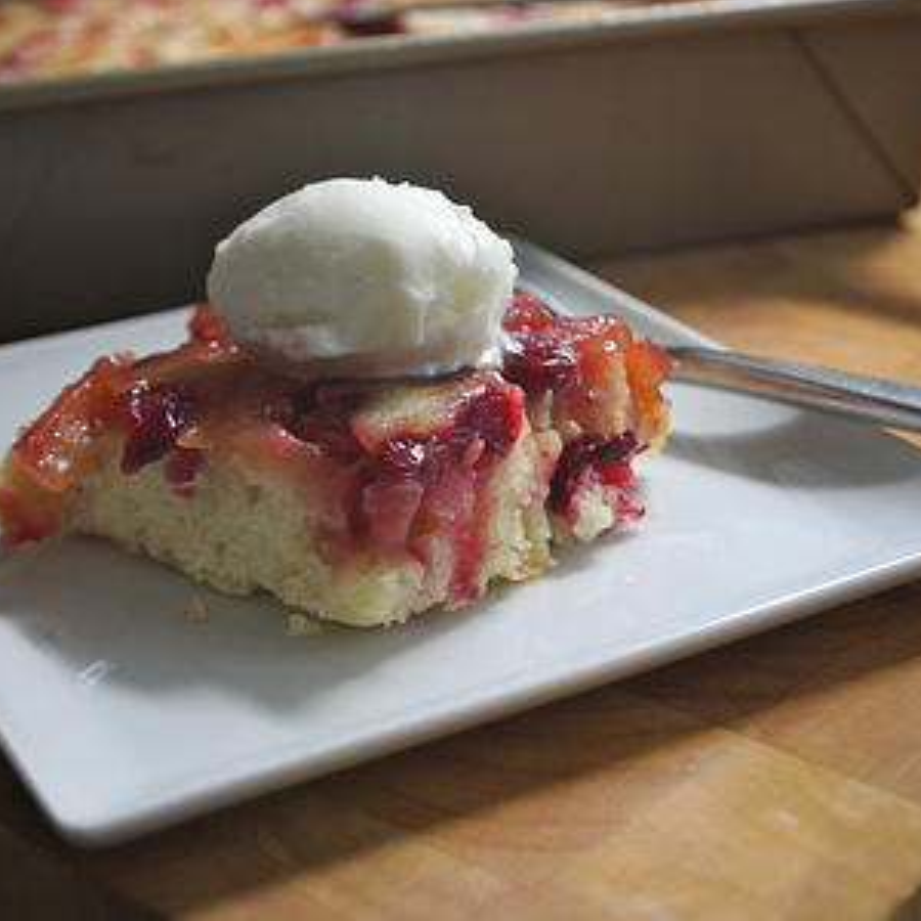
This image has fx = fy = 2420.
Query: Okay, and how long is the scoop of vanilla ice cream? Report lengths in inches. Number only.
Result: 2.1
